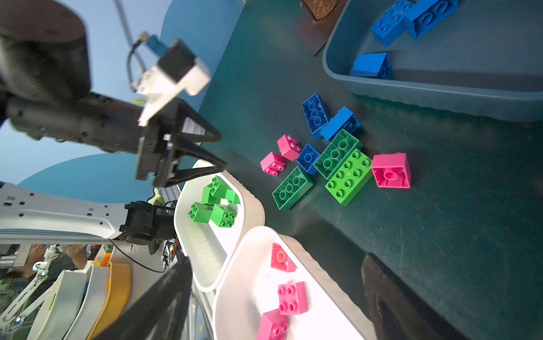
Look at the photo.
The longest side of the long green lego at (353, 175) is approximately 6.2 centimetres.
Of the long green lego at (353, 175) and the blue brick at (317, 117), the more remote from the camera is the blue brick.
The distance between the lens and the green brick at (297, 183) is 30.0 centimetres.
